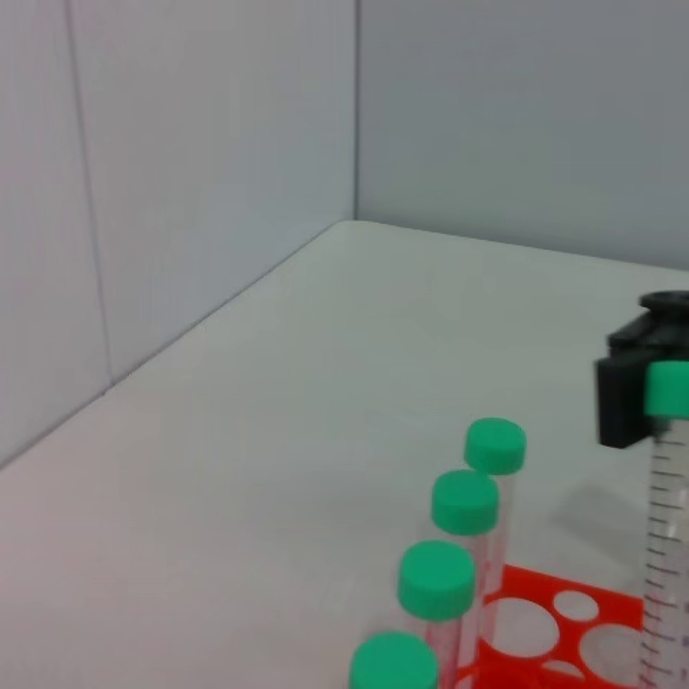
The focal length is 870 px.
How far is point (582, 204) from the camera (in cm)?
78.5
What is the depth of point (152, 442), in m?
0.472
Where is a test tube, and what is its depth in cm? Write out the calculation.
Pixel: (394, 659)
Opposite edges: (352, 660), (437, 660)
Apparent size = 437 - 352 = 85 px
Physical size ≈ 1.9 cm
Depth = focal length * physical size / apparent size = 870 * 1.9 / 85 = 19.4 cm
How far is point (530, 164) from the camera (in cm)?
78.1
